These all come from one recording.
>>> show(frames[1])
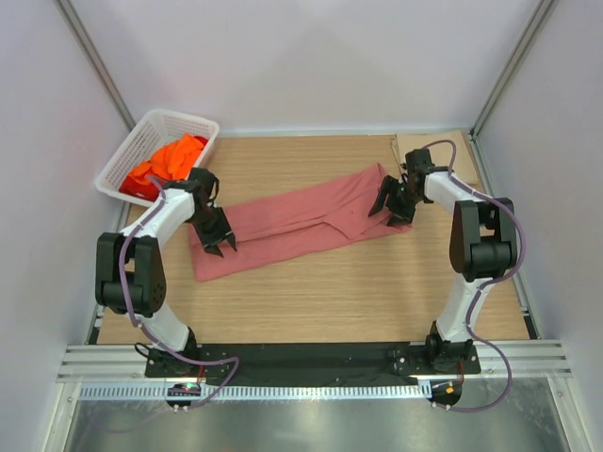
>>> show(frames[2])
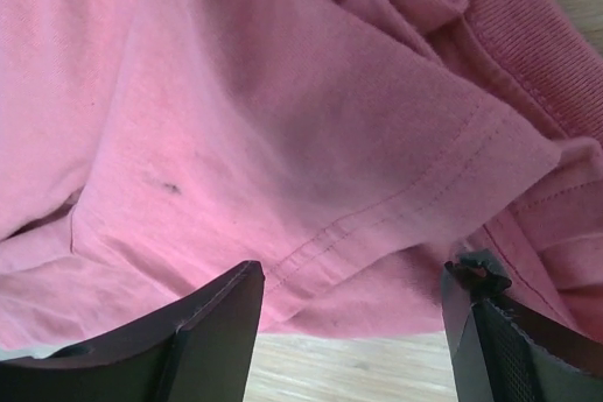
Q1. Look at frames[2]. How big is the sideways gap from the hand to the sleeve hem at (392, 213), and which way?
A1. 0.013m right

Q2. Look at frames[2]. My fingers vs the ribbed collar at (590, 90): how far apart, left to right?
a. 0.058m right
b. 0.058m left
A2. a

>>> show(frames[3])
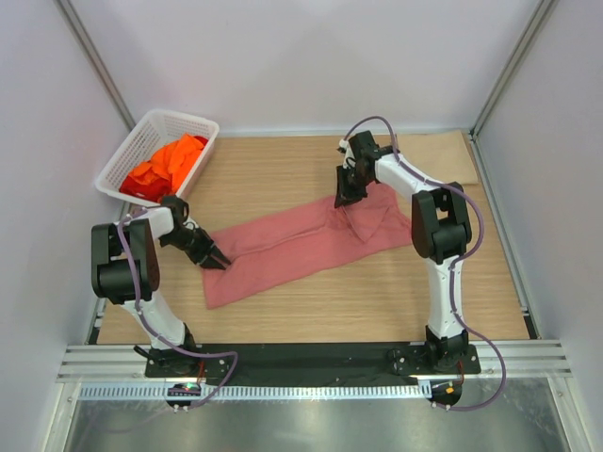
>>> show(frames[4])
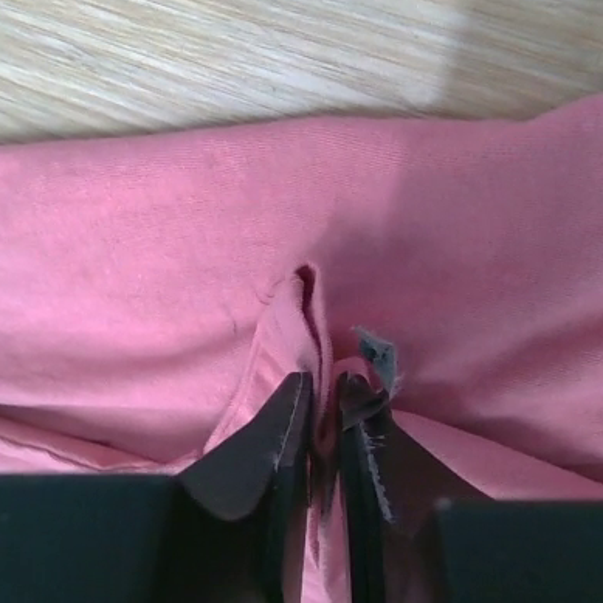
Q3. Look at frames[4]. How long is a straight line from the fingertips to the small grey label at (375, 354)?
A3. 0.018m

